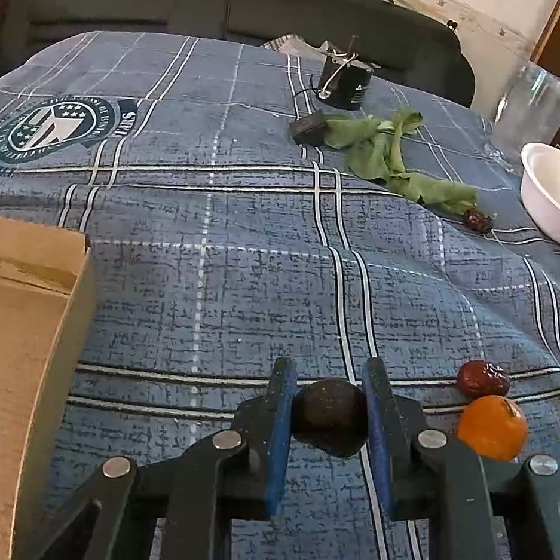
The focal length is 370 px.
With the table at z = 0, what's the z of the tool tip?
30 millimetres
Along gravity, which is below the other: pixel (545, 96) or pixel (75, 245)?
pixel (75, 245)
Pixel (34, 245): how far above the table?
30 millimetres
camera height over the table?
144 millimetres
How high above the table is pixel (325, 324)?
0 millimetres
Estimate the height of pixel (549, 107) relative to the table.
100 millimetres
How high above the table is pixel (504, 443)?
21 millimetres
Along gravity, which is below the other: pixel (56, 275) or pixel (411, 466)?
pixel (56, 275)
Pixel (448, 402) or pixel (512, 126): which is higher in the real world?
pixel (512, 126)
